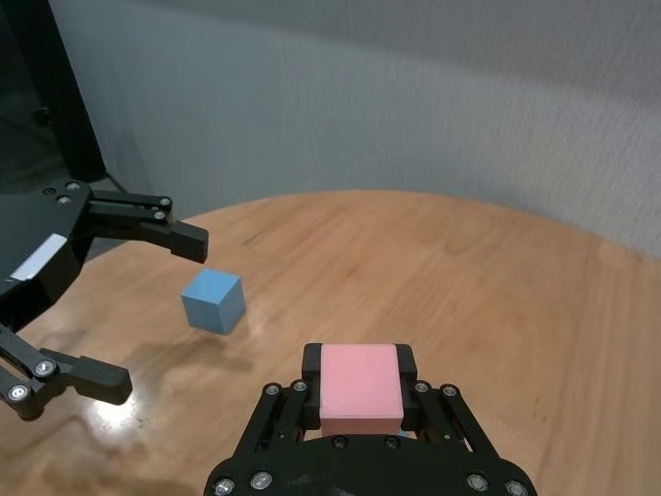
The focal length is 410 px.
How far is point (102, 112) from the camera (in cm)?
169.0
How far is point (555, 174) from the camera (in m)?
0.389
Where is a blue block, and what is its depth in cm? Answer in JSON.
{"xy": [212, 299], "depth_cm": 26.8}
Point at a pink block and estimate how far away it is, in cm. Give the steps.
Location: (362, 390)
Opposite edges: (320, 390), (400, 390)
Size in the image = 400 - 320 = 80 px
Physical size ~ 2.7 cm
Distance = focal length * physical size / size in the image = 410 * 2.7 / 80 = 13.8 cm
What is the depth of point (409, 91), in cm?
48.0
